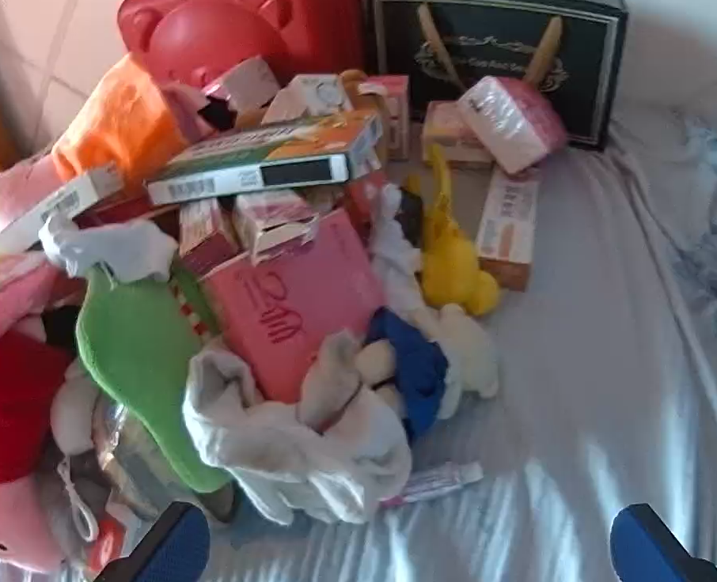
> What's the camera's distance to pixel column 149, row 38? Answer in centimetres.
55.6cm.
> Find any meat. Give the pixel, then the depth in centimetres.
No meat in view, so I can't say.
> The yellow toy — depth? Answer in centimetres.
38.0cm.
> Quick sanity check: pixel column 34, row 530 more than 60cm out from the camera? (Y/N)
N.
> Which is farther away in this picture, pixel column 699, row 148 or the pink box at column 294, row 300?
Pixel column 699, row 148.
